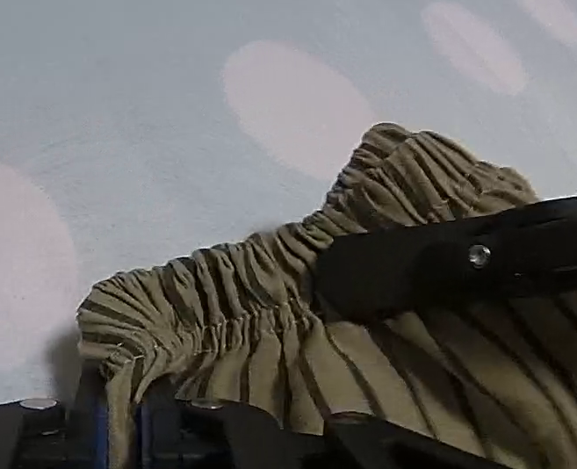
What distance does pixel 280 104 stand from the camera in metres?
0.23

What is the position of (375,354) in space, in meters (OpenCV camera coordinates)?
(0.022, 0.030, 0.161)

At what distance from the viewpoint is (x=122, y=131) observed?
7.64 inches

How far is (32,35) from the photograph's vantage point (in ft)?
0.65

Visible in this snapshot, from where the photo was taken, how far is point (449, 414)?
0.515 ft

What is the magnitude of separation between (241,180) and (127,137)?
38mm

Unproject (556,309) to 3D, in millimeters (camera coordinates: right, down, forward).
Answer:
(74, 20, 167)

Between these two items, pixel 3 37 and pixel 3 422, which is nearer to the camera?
pixel 3 422

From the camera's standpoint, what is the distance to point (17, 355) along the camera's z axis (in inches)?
5.66

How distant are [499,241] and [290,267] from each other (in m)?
0.05

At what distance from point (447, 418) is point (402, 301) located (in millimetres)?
32

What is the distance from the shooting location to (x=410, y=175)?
168mm

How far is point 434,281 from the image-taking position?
0.15 metres

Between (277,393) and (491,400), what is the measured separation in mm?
56

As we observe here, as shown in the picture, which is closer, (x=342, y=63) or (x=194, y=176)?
(x=194, y=176)

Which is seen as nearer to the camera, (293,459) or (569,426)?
(293,459)

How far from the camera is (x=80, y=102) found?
0.19 m

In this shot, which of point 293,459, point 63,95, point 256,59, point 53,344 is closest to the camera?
point 293,459

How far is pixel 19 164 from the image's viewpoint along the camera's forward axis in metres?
0.17

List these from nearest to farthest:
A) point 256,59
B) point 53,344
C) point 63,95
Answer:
point 53,344
point 63,95
point 256,59

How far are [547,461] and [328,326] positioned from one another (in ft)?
0.23

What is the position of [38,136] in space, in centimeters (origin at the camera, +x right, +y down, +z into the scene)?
(-7.2, -2.9, 17.9)

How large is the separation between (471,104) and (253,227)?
14.8cm
